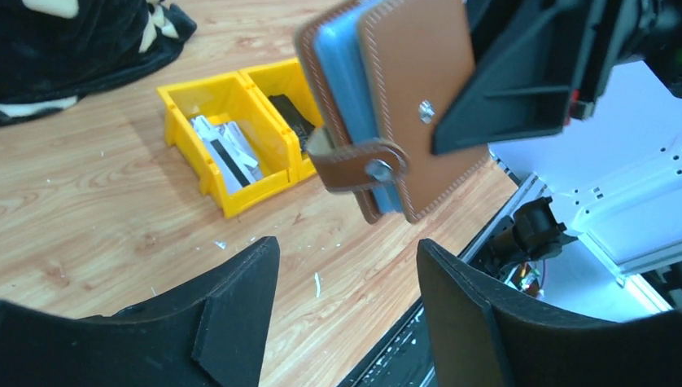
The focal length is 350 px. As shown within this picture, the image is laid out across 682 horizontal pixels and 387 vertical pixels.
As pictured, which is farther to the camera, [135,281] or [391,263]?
[391,263]

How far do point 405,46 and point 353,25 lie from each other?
0.068ft

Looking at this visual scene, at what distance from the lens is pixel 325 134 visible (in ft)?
0.489

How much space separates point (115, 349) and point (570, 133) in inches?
35.78

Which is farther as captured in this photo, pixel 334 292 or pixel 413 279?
pixel 413 279

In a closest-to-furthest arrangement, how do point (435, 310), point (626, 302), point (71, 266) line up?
point (435, 310), point (71, 266), point (626, 302)

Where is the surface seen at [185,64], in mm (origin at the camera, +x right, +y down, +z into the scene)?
(-254, -211, 578)

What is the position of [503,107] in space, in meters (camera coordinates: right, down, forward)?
(0.081, -0.043, 0.173)

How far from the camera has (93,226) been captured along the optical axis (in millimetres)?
401

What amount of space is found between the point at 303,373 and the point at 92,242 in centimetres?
28.2

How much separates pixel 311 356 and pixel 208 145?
0.313 m

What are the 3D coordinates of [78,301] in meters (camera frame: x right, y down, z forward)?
(-0.270, 0.112, 0.361)

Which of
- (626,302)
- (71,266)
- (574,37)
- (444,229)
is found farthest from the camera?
(626,302)

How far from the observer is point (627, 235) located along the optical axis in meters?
0.762

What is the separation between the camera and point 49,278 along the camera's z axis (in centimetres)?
36.0

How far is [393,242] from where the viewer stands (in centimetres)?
56.8

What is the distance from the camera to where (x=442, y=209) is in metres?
0.652

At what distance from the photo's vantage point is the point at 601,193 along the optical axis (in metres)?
0.489

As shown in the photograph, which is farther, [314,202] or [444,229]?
[444,229]

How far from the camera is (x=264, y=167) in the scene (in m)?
0.530

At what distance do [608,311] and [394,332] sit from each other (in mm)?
524

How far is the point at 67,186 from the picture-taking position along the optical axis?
412mm

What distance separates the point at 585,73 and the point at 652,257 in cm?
80.4
